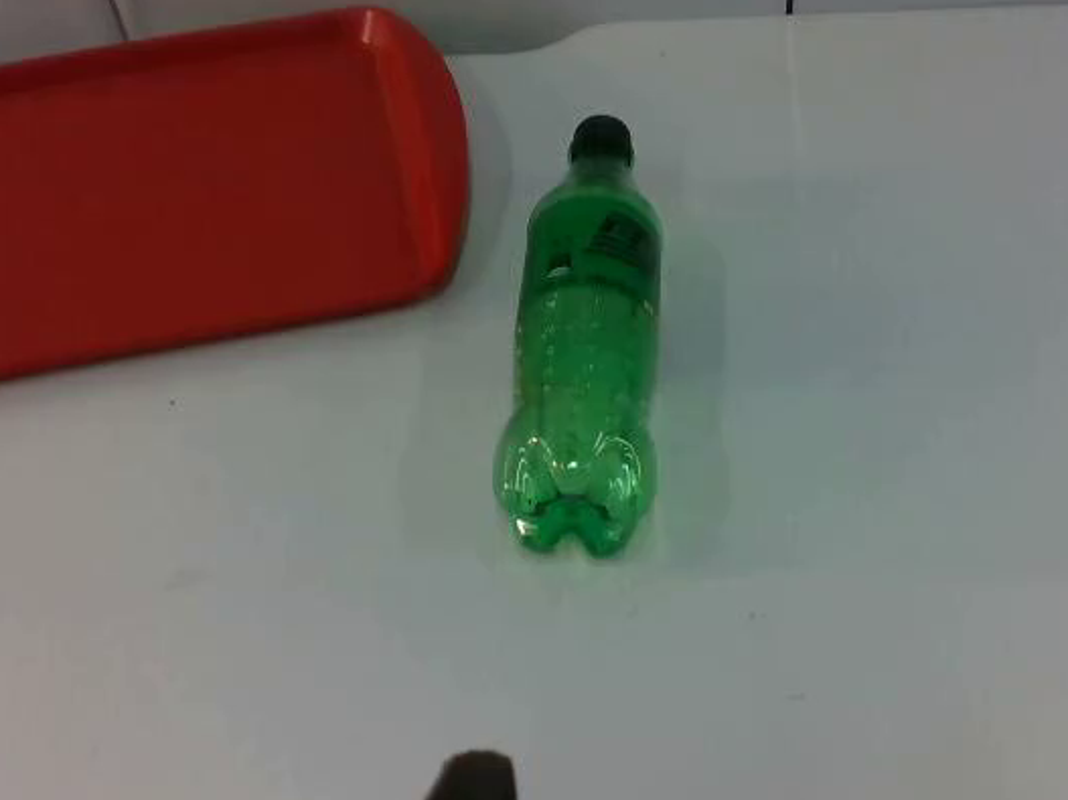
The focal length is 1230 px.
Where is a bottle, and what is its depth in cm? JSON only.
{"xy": [576, 452], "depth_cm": 45.4}
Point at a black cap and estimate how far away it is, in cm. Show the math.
Location: (602, 136)
Edges: (575, 137), (631, 141)
Apparent size = sqrt((631 - 575)^2 + (141 - 137)^2) = 56 px
Physical size ≈ 2.7 cm
Depth = focal length * physical size / apparent size = 1230 * 2.7 / 56 = 59.3 cm
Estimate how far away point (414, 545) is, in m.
0.49
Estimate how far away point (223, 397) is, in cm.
55.4
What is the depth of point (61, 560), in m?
0.50
